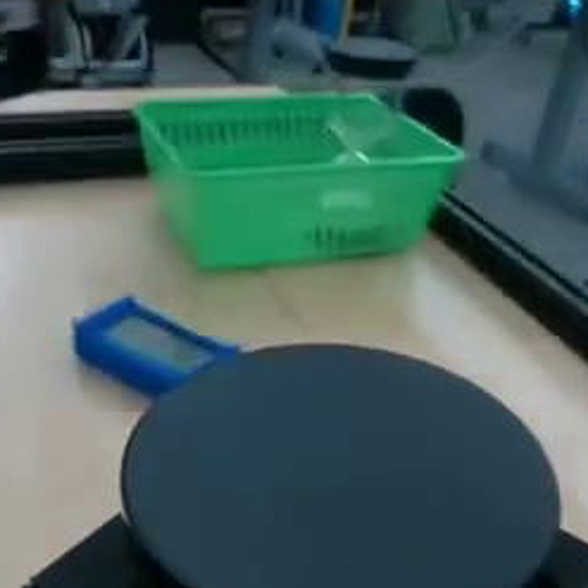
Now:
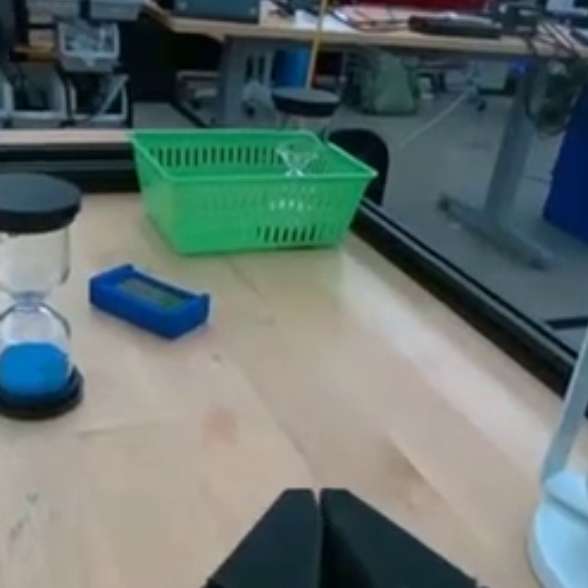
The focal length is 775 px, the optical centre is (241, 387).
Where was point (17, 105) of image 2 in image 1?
[25, 52]
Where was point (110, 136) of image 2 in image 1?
[122, 101]
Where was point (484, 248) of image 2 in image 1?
[531, 200]
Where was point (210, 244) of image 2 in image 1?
[241, 253]
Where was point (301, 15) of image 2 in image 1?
out of view
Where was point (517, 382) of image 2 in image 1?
out of view
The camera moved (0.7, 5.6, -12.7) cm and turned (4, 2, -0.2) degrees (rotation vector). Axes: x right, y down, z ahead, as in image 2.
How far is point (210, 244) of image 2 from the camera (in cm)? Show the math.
In image 1: (241, 253)
Lens distortion: small
Without the rotation = (241, 253) rotated by (-4, -2, 0.2) degrees = (214, 308)
Shift in y = 308 − 244 = 64 px
Pixels from centre = 308 − 387 = -79 px
Depth = (focal length × move down − pixels from centre × move ahead) / shift = (775 × 5.6 − (-79) × (-12.7)) / 64 = (4340 − 1003.3) / 64 = 3336.7 / 64 = 52.1 cm
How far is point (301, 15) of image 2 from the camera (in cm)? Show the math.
In image 1: out of view, so can't triangulate
Depth by eye ≈ 218.8 cm
